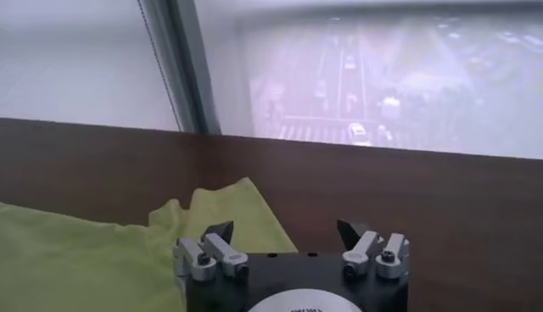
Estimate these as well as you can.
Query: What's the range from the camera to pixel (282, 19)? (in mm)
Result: 534
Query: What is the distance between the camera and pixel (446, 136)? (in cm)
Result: 59.7
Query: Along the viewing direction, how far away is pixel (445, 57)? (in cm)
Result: 50.8
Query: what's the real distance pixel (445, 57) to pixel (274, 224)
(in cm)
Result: 44.8
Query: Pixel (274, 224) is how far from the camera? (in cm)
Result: 33.0
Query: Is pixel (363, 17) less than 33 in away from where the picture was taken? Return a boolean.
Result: true
